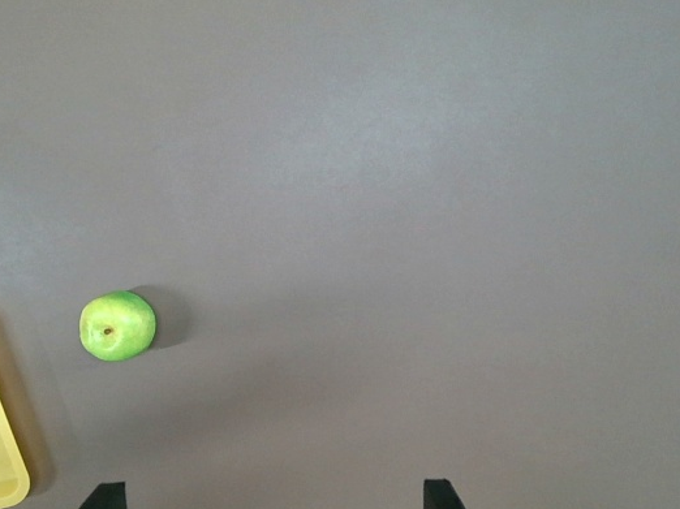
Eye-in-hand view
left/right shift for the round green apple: 19.3 cm left
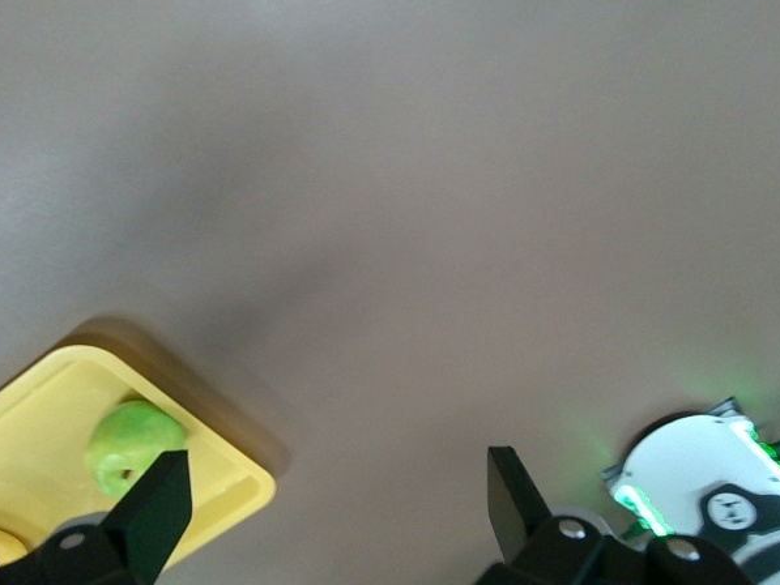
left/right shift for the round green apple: 19.1 cm left
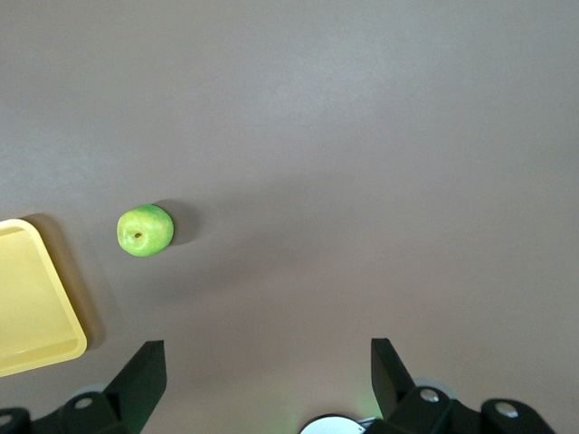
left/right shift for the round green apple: 20.2 cm left
